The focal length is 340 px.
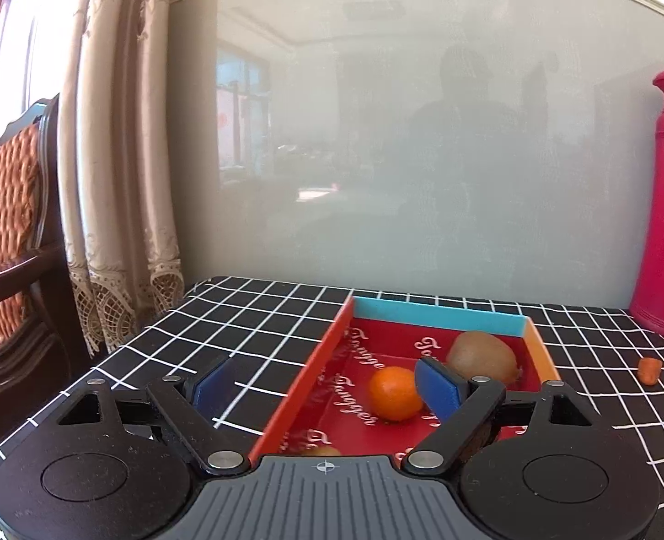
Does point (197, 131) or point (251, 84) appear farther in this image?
point (197, 131)

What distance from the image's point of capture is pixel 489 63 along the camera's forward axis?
1.268 feet

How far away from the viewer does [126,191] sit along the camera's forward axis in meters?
0.494

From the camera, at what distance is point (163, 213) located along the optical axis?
0.517 meters

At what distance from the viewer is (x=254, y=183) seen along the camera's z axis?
0.537 m

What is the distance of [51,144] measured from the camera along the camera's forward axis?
0.469 m

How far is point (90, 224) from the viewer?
1.448 ft

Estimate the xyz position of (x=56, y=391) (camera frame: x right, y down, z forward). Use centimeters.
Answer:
(-56.0, 24.3, 49.2)

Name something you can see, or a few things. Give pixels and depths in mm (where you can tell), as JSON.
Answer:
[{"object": "large kiwi", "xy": [482, 357], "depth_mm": 249}, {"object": "curtain", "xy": [116, 169], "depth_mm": 467}, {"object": "small brown fruit", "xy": [322, 450]}, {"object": "red box", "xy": [308, 379], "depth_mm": 211}]

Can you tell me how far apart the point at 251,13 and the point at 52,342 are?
2.365 feet

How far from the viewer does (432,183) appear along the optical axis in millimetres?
466

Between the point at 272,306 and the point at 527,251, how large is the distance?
379mm

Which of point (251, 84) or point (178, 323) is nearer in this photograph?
point (178, 323)

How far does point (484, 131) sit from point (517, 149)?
0.182 feet

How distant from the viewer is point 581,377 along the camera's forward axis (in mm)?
266

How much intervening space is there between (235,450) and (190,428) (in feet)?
0.045

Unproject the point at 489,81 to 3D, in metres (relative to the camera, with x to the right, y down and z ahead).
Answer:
(0.225, -0.269, 0.396)

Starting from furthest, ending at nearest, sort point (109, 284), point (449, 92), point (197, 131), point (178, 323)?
point (197, 131)
point (109, 284)
point (449, 92)
point (178, 323)
